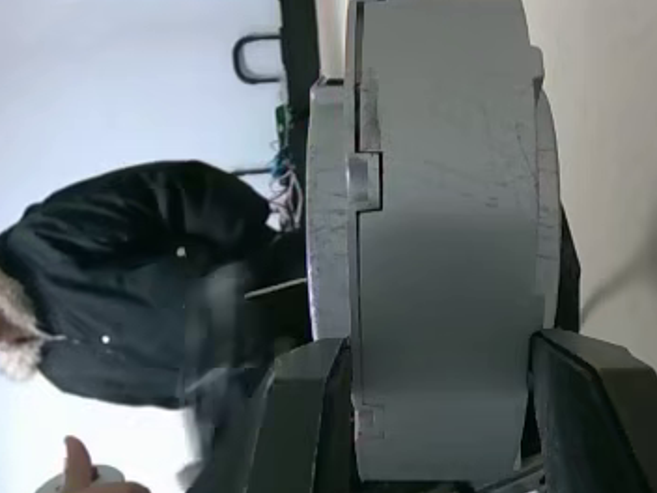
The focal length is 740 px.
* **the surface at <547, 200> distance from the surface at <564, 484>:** 3.6 cm
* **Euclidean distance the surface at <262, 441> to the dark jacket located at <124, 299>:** 109.1 cm
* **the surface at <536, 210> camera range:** 9.5 cm
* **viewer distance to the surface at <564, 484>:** 8.3 cm
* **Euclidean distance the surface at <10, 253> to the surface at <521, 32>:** 118.2 cm
